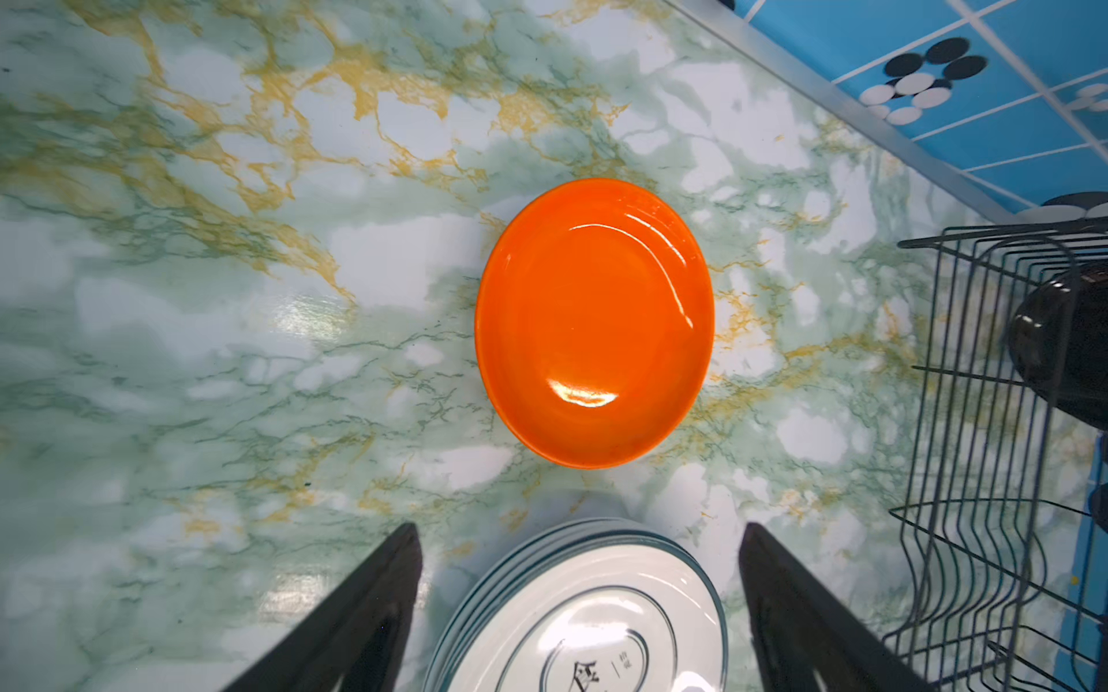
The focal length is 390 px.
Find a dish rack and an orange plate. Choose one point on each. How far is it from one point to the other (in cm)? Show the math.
Dish rack: pixel (1006, 621), depth ≈ 47.1 cm
Orange plate: pixel (594, 299), depth ≈ 23.7 cm
Offset across the image ≈ 62.4 cm
Depth offset = 47.1 − 23.7 = 23.4 cm
Total distance = √(offset across the image² + depth offset²) = √(62.4² + 23.4²) = 66.6 cm
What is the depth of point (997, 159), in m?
0.391
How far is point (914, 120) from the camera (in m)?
0.367
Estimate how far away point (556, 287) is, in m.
0.226
